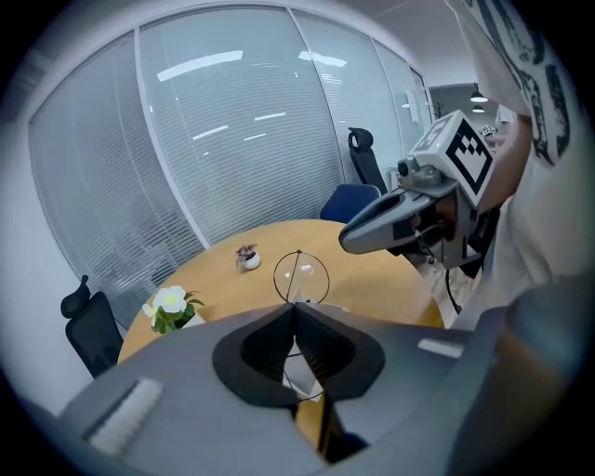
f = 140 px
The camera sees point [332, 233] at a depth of 512 millimetres.
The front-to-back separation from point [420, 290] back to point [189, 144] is 320 millimetres.
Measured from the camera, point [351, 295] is 279 millimetres away.
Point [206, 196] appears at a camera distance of 680 millimetres.
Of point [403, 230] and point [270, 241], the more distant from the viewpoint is point [270, 241].
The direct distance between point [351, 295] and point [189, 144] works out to 939 millimetres.
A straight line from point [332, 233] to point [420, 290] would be 337 millimetres long.
